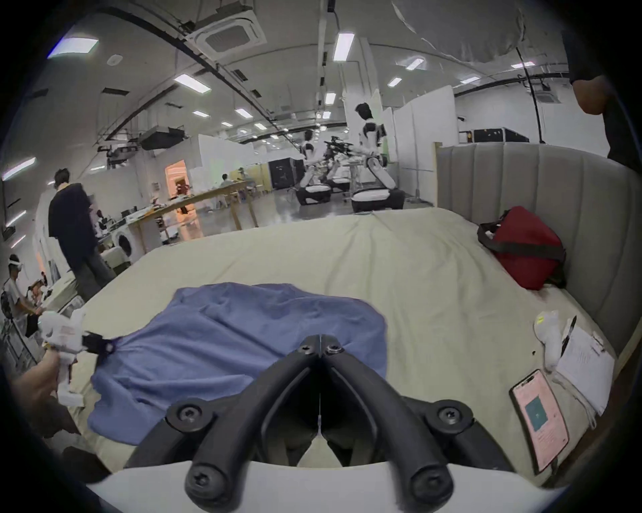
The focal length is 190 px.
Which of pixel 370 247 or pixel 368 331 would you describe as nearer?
pixel 368 331

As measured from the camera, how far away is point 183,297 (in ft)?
1.41

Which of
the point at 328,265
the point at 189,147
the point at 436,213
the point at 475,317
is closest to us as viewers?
the point at 475,317

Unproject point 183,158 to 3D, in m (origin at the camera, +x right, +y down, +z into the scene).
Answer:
(-5.134, -3.672, 5.261)

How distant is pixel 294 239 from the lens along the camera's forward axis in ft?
2.48

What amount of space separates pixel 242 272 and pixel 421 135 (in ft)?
10.44

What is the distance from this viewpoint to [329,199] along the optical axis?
3755 mm

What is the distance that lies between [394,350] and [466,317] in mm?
160

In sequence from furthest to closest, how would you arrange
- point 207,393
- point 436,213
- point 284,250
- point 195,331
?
point 436,213
point 284,250
point 195,331
point 207,393

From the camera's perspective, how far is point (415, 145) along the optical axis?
255.8 cm

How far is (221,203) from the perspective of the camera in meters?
6.23

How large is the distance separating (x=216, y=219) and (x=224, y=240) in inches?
181.47

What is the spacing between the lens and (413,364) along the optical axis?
22.4 centimetres

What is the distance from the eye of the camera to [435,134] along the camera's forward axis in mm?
1996

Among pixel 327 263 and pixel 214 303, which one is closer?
pixel 214 303

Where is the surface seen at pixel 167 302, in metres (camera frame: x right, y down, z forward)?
(-0.467, 0.138, 0.441)

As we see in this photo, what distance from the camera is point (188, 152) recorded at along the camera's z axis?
5.17 m

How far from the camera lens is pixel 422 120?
2139 mm

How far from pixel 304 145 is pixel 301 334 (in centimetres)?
370.2

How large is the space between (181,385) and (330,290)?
0.35 m

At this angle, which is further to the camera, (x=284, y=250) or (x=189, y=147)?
(x=189, y=147)

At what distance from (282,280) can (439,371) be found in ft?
1.31

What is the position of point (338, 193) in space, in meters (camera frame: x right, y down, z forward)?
(0.448, -1.597, 4.600)
